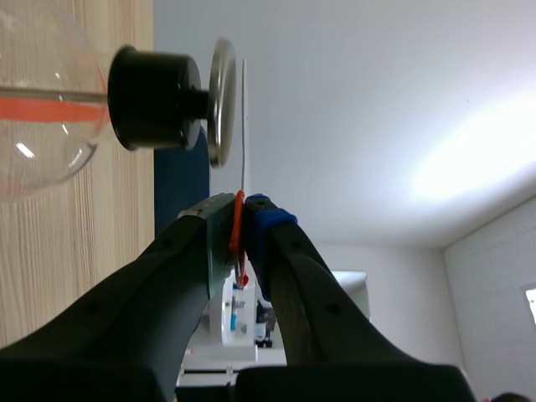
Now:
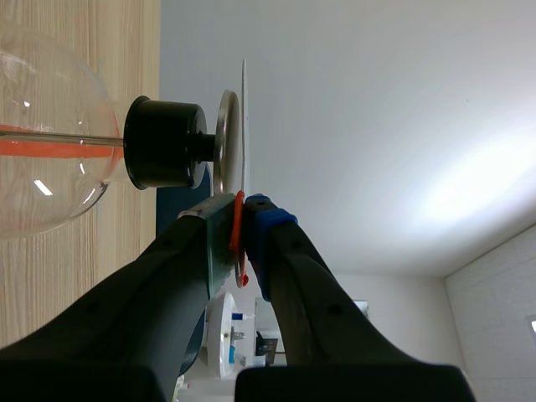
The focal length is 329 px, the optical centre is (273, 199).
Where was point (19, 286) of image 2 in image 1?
[14, 254]
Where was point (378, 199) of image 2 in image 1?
[379, 171]
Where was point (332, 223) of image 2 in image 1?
[333, 195]
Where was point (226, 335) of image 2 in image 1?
[227, 304]
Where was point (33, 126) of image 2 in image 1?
[10, 80]
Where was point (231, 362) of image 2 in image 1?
[233, 329]
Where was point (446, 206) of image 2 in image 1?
[447, 178]
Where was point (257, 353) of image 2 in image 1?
[258, 321]
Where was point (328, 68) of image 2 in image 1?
[331, 33]
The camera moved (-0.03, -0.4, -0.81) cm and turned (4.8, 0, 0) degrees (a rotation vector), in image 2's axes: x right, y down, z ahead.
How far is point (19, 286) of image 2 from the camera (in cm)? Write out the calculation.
In image 1: (14, 254)
Lens distortion: small
Corrected for the turn = (14, 254) rotated by (-4.8, 0, 0) degrees = (9, 283)
Shift in x = 9 - 19 = -10 px
Pixels from centre = 9 - 273 = -264 px
Depth = (focal length * move right - pixels from centre * move ahead) / shift = (329 * (-0.03) - (-264) * (-0.81)) / (-10) = (-9.87 - 213.84) / (-10) = -223.71 / (-10) = 22.4 cm
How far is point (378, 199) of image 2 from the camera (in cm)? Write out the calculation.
In image 1: (379, 171)
Lens distortion: small
Corrected for the turn = (379, 171) rotated by (-4.8, 0, 0) degrees = (379, 199)
Shift in x = 379 - 378 = 1 px, too small to triangulate
Estimated depth ~ 181.5 cm
